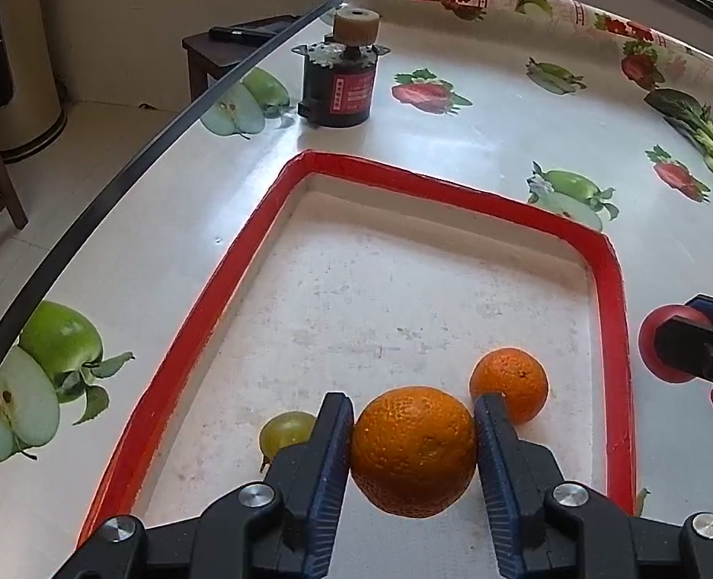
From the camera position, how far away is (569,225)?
10.61 inches

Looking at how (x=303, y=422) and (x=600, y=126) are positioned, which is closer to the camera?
(x=303, y=422)

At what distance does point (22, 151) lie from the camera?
4.838 feet

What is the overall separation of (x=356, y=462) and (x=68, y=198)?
1.652 meters

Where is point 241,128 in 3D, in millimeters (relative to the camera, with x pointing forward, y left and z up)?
(333, 89, 120)

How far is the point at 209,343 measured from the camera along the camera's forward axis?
22.6 cm

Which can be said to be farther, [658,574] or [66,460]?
[66,460]

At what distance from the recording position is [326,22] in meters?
0.482

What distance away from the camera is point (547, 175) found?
1.149ft

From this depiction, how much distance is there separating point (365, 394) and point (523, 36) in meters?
0.539

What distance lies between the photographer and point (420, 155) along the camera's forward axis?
348 mm

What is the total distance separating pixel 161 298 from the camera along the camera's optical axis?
241mm

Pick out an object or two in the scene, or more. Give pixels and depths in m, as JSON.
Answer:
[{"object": "orange", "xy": [414, 450], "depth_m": 0.103}]

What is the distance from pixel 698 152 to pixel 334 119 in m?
0.436

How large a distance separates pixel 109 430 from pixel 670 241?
0.404 m

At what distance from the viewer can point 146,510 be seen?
0.560ft

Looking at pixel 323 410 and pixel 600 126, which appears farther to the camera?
pixel 600 126

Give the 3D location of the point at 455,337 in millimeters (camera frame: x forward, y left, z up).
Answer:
(241, -51, -25)
